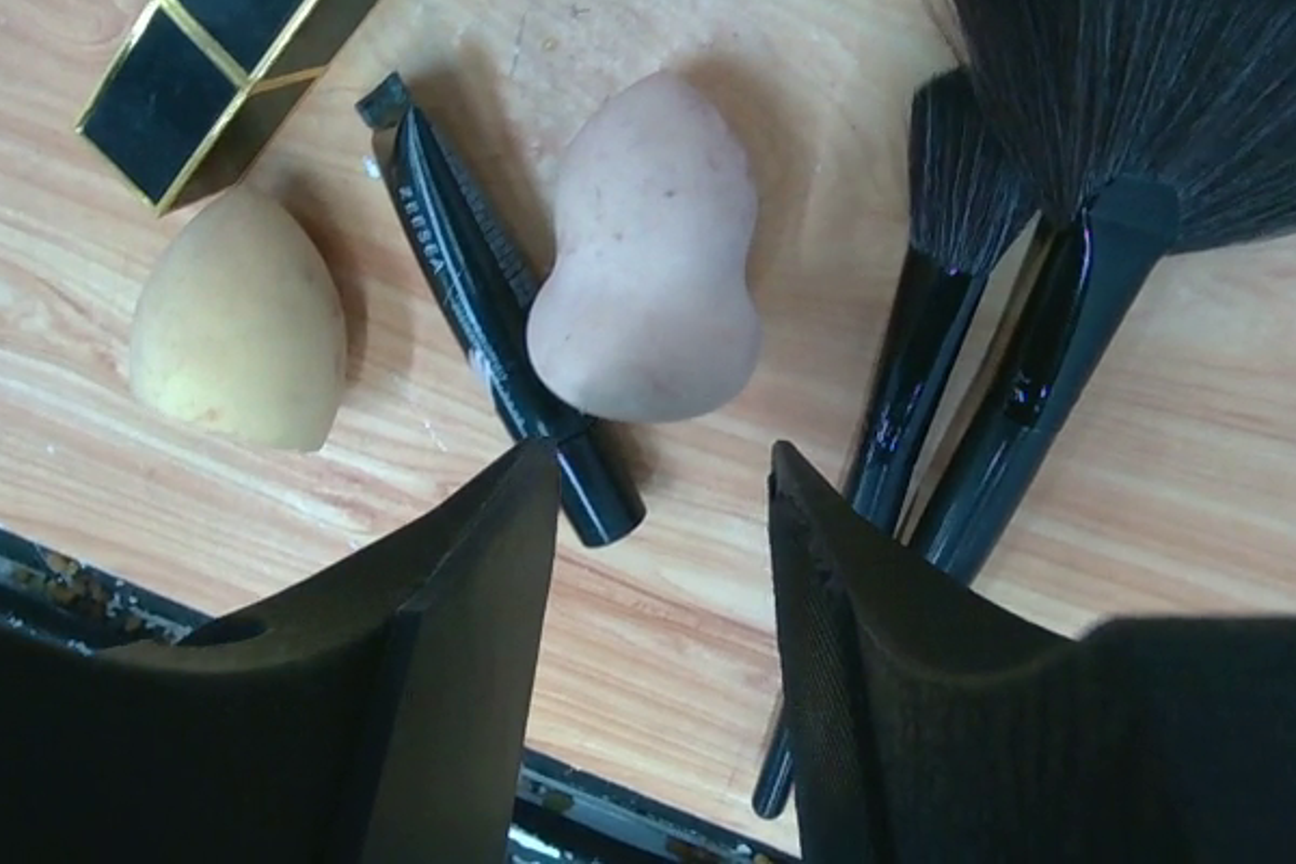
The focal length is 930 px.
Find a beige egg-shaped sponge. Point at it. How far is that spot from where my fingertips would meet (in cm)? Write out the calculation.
Where the fingertips would meet: at (653, 463), depth ~ 14.9 cm
Beige egg-shaped sponge: at (238, 314), depth ~ 17.2 cm
Ahead = object depth - fingertip depth = 17.2 - 14.9 = 2.3 cm
Right of the fingertips ~ -7.8 cm
Down from the fingertips ~ -2.4 cm
Straight-line distance = sqrt(ahead**2 + right**2 + down**2) = sqrt(2.3**2 + (-7.8)**2 + (-2.4)**2) = 8.5 cm
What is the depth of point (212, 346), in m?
0.170
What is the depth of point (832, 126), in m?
0.159
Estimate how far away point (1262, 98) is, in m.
0.130
